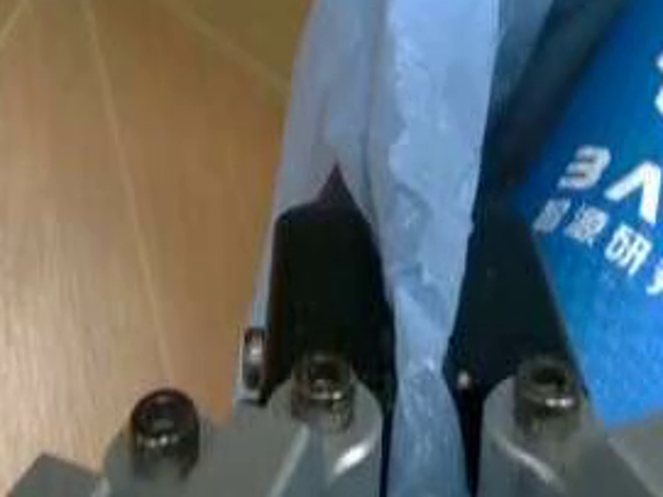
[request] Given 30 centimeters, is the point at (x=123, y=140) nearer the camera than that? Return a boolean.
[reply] false
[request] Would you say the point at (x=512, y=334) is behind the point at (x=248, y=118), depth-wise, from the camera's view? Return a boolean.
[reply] false
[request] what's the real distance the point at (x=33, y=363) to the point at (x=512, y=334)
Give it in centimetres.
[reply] 36.9 centimeters
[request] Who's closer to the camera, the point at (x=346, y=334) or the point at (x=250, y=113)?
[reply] the point at (x=346, y=334)
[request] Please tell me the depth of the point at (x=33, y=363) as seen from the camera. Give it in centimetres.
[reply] 41.9 centimeters
